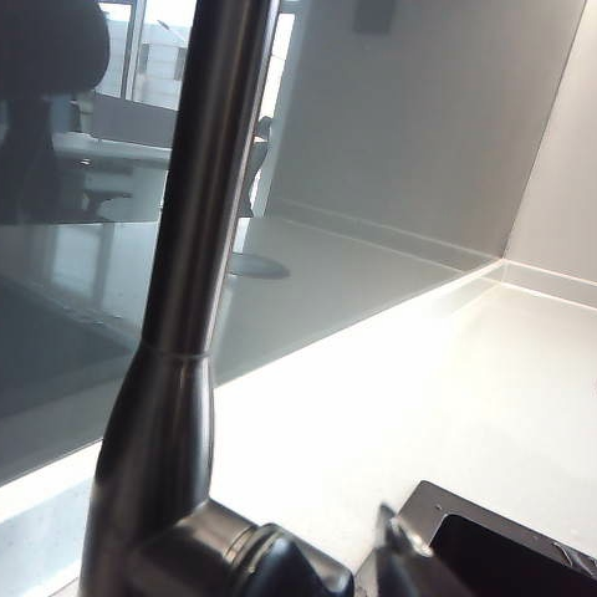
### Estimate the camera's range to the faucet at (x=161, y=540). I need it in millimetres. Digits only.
181

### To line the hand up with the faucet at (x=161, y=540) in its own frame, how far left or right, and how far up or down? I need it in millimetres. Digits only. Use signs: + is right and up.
-14, -76

